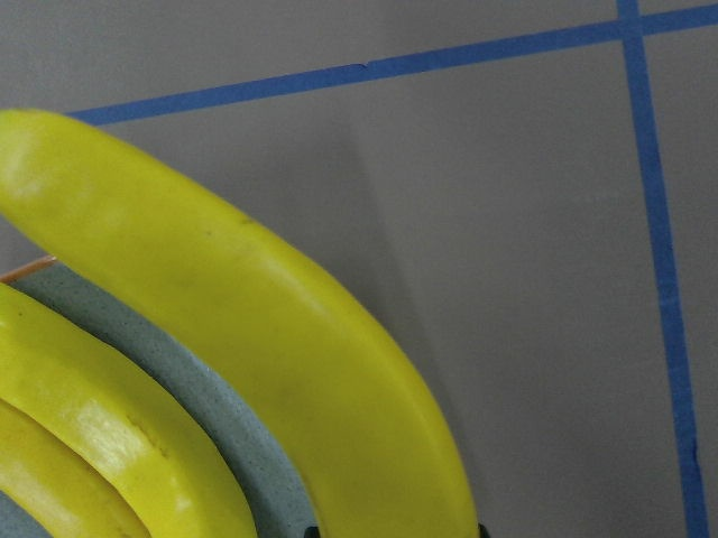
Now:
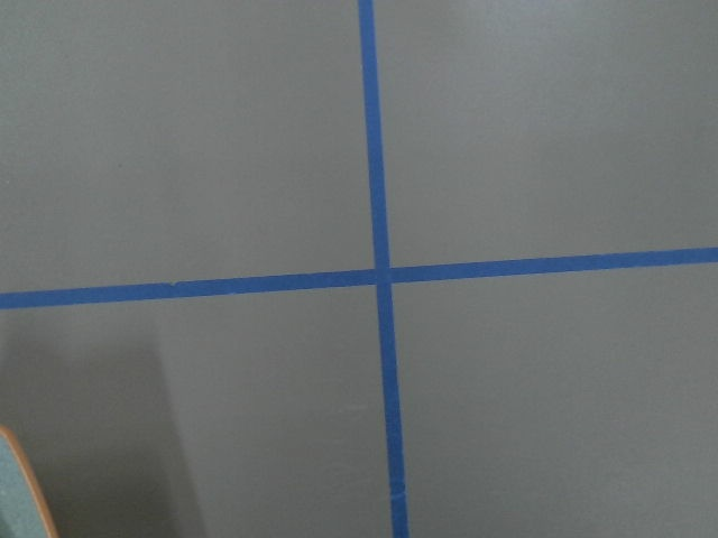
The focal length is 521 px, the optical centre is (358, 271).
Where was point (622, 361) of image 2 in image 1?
out of view
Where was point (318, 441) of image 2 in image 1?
[560, 239]
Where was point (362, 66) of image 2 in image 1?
out of view
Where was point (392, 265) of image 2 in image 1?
[642, 12]
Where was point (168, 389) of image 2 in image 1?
[373, 189]
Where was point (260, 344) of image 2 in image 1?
[479, 127]
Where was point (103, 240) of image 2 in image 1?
[282, 21]
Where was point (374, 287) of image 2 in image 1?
[619, 43]
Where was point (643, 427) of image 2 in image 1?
out of view
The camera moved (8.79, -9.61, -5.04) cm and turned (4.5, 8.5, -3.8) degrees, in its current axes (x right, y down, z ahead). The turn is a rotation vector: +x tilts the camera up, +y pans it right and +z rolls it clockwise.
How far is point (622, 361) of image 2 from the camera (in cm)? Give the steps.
Same point in image 1: out of view, so can't triangulate
Depth ≈ 34.0 cm
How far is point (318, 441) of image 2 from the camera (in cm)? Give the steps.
Same point in image 1: (560, 239)
Lens distortion: small
Without the rotation = (560, 239) rotated by (-4.5, -8.5, 3.8) degrees = (475, 291)
Shift in x = 475 - 318 = 157 px
Pixels from centre = 475 - 358 = 117 px
Depth = (focal length * move right - pixels from centre * move ahead) / shift = (521 * 8.79 - 117 * (-5.04)) / 157 = (4579.59 - (-589.68)) / 157 = 5169.27 / 157 = 32.9 cm
